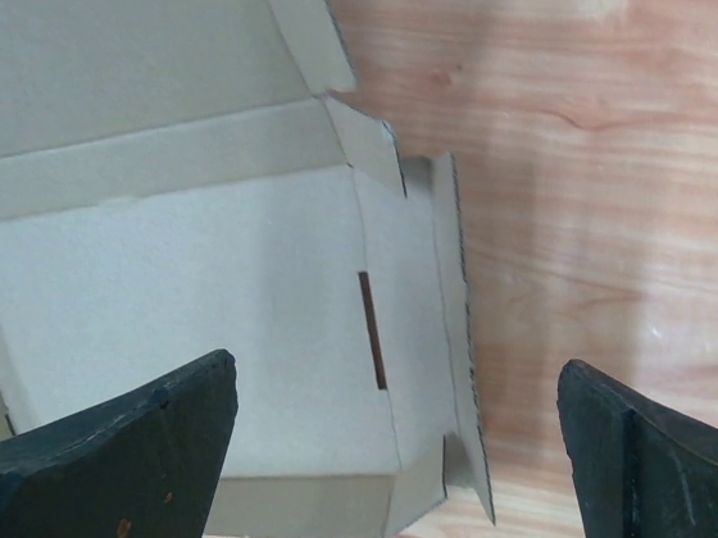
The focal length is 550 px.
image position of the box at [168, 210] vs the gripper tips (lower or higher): higher
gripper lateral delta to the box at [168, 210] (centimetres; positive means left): 11
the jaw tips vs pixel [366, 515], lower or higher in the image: higher
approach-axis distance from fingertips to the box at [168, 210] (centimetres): 11
